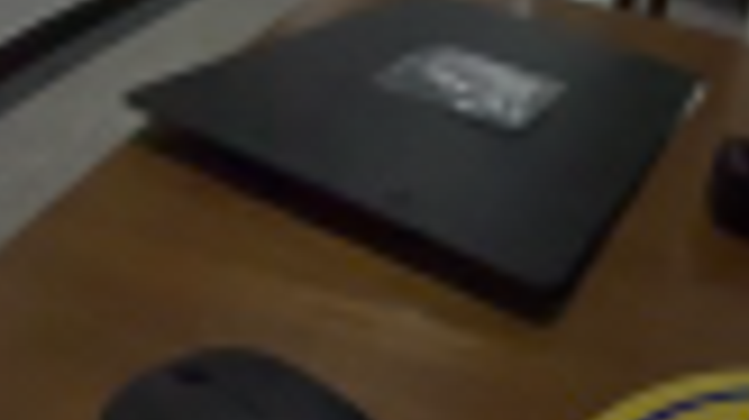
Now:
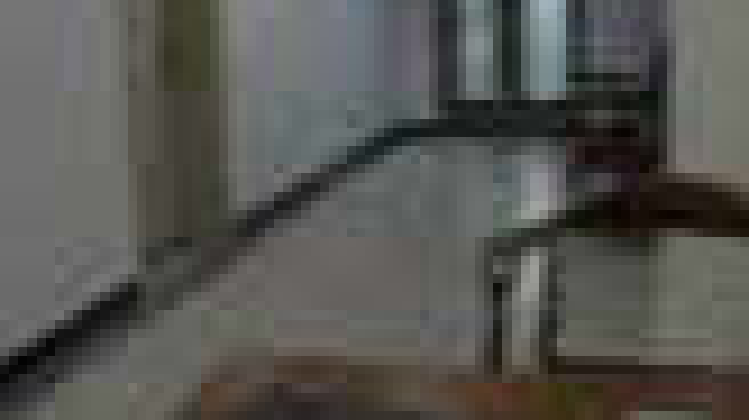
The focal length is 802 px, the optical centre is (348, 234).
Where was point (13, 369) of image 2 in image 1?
[58, 32]
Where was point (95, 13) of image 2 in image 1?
out of view
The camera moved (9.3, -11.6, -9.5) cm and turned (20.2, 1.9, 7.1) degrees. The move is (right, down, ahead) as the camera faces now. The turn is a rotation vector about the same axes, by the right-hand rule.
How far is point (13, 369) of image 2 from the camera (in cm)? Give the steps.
Match in image 1: (58, 32)
Lens distortion: too large to triangulate
Depth by eye: about 248.8 cm
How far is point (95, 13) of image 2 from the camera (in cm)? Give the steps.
Match in image 1: out of view, so can't triangulate
Depth by eye: about 279.1 cm
